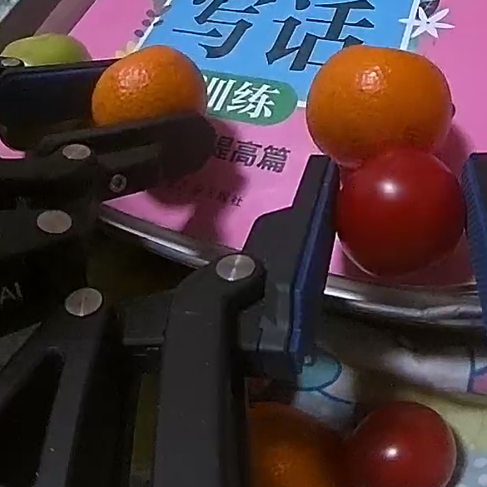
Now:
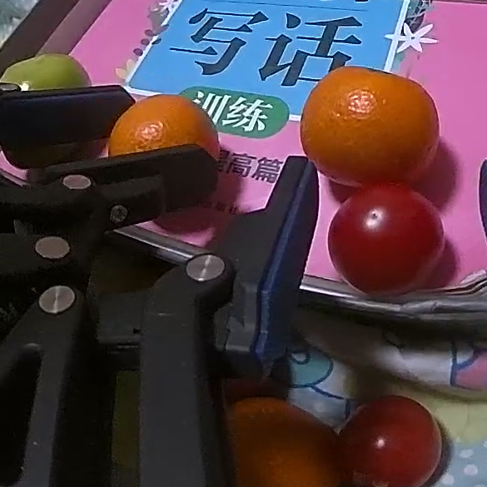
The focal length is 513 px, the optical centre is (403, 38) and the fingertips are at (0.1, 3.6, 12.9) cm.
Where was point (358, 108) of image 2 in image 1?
[366, 87]
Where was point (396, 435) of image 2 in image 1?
[408, 443]
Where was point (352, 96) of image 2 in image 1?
[361, 75]
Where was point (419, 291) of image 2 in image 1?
[434, 291]
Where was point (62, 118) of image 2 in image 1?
[61, 95]
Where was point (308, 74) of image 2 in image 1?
[318, 58]
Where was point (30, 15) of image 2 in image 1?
out of view
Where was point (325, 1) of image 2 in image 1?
out of view
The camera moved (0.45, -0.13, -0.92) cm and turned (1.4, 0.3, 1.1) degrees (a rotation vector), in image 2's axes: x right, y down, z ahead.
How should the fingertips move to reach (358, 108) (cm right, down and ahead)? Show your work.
In image 1: (366, 87)
Lens distortion: too large to triangulate
Depth ≈ 14.0 cm
Right of the camera = (x − centre x) × depth / focal length = (358 − 403) × 14.0 / 513 = -1.2 cm
Down from the camera = (y − centre y) × depth / focal length = (108 − 38) × 14.0 / 513 = 1.9 cm
From the fingertips = (right, down, depth) − fingertips = (-1.2, 1.9, 14.0) − (0.1, 3.6, 12.9) = (-1.3, -1.7, 1.1) cm
Between the fingers? maybe
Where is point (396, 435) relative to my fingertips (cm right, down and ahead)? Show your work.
In image 1: (408, 443)
Lens distortion: too large to triangulate
Depth ≈ 9.6 cm
Right of the camera ≈ -0.2 cm
Down from the camera ≈ 9.6 cm
From the fingertips = (right, down, depth) − fingertips = (-0.2, 9.6, 9.6) − (0.1, 3.6, 12.9) = (-0.3, 6.0, -3.3) cm
Between the fingers? no
